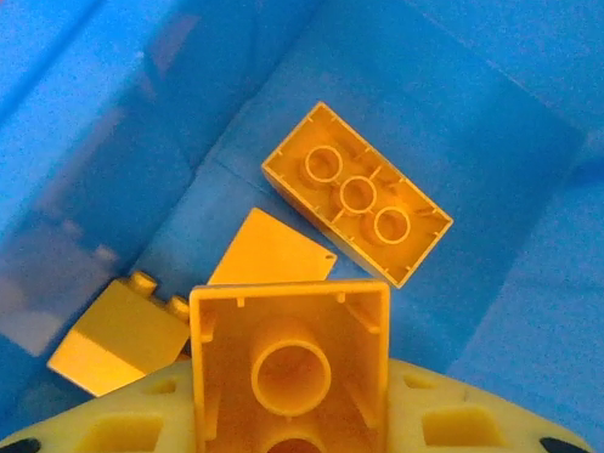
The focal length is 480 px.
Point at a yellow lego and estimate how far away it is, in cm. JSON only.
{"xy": [334, 177], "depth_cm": 16.6}
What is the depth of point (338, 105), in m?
0.191
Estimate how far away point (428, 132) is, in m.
0.195
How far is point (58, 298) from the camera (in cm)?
11.6
